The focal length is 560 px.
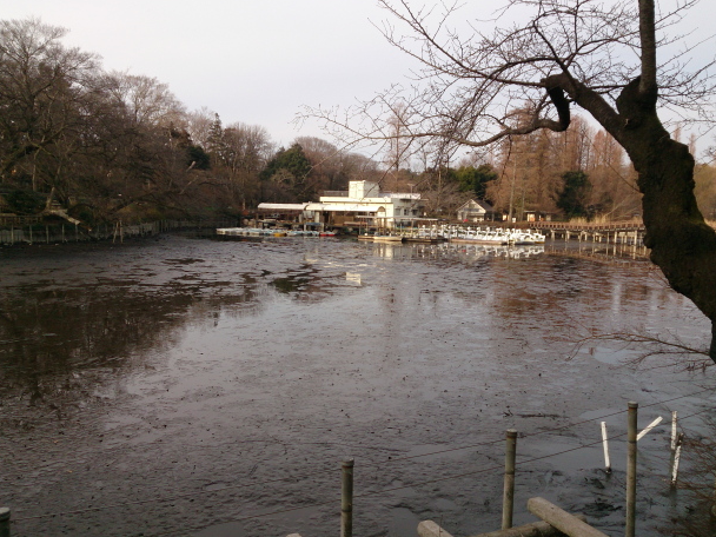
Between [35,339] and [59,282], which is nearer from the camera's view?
[35,339]

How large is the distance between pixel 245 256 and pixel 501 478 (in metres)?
34.2

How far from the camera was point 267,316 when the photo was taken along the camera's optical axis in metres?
17.6

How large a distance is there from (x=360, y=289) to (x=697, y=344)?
1299 cm

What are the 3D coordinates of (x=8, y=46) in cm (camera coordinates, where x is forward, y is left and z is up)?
(3220, 2017, 1282)

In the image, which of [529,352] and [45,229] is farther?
[45,229]

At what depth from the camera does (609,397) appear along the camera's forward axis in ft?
34.3

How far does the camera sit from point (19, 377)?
10717 millimetres

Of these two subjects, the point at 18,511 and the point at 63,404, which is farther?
the point at 63,404

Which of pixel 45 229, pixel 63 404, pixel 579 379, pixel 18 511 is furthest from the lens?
pixel 45 229

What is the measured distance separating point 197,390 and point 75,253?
98.7 ft

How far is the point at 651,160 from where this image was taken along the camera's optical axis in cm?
393

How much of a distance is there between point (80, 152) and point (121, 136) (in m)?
3.06

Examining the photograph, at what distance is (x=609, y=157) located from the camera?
6.10 m

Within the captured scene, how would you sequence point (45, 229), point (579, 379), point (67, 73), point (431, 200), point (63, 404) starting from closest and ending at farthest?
point (431, 200) → point (63, 404) → point (579, 379) → point (67, 73) → point (45, 229)

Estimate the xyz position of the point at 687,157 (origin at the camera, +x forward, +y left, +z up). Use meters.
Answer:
(3.83, -2.26, 0.76)

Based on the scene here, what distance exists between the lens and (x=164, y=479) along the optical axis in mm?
6833

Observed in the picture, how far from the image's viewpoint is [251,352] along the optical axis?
13060mm

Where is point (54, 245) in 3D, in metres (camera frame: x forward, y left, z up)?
(40.44, 22.01, 1.67)

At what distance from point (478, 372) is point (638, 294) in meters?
15.5

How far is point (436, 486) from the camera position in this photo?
23.1 feet

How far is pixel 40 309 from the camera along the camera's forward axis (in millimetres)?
17655

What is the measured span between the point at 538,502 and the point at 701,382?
9.66 m
